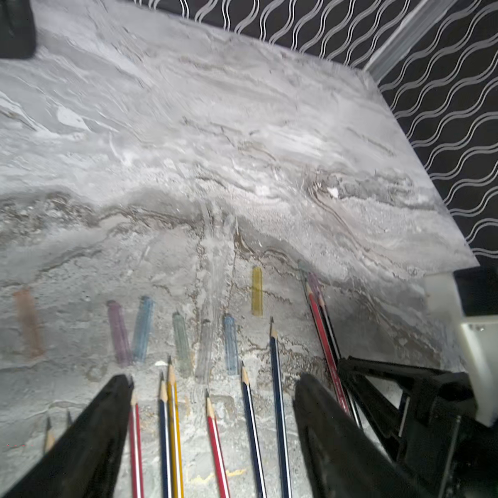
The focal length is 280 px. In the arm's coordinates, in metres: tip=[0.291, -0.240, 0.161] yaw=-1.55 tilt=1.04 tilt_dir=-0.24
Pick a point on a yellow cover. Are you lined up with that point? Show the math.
Yellow cover: pixel (257, 291)
Spot straight below the gripper: (137, 399)
Error right in the picture ≈ 0.109 m
Error up in the picture ≈ 0.093 m
Picture right, in the arm's axes = (cos(yaw), sin(yaw)) = (cos(-1.55), sin(-1.55)) = (0.021, -1.000)
Picture up, in the arm's axes = (-sin(yaw), cos(yaw)) = (1.000, 0.021)
Move = error right × picture right + error up × picture up = 0.109 × (0.021, -1.000) + 0.093 × (1.000, 0.021) = (0.095, -0.107) m
Target = tip + move = (0.291, -0.240) + (0.095, -0.107) = (0.386, -0.347) m
Distance to move = √(0.095² + (-0.107)²) = 0.143 m
Lined up (within 0.02 m)? 0.143 ≥ 0.02, so no
